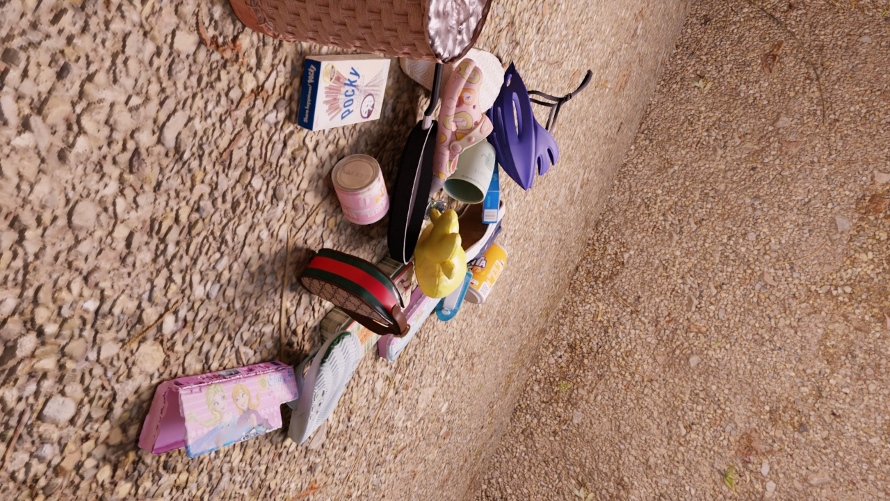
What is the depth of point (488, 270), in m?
1.466
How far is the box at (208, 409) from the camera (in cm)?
79.2
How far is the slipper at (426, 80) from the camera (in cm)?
99.9
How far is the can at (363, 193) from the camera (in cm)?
87.1
